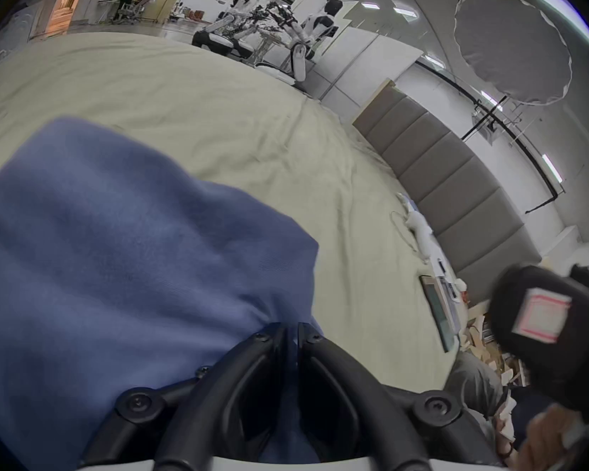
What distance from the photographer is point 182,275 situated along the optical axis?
97mm

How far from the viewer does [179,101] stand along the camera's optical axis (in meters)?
0.20

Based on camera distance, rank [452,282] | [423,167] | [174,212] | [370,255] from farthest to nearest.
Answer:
1. [423,167]
2. [452,282]
3. [370,255]
4. [174,212]

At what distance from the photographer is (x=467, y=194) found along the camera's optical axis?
573 mm

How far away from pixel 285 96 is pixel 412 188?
62.6cm

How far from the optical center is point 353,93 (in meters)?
2.38

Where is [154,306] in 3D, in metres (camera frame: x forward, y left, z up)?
(0.081, 0.070, -0.036)

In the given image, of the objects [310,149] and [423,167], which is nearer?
[310,149]

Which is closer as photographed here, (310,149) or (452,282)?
(310,149)

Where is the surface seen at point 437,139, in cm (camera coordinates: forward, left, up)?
(66.2, -61.2, 41.4)

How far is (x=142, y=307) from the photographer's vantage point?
77mm

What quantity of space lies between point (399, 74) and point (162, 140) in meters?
2.92

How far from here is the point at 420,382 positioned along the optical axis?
7.18 inches

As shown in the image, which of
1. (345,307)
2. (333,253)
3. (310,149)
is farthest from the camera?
(310,149)

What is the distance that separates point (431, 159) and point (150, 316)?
0.96m

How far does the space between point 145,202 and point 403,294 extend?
32.1 cm

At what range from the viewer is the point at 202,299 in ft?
0.32

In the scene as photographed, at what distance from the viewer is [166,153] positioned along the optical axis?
0.15 meters

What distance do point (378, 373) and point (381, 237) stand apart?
0.716 feet

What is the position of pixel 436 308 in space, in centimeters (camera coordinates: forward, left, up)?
(31.2, -27.6, -14.0)

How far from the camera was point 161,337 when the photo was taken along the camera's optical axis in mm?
76

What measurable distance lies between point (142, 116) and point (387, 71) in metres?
3.04

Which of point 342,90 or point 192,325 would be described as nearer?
point 192,325
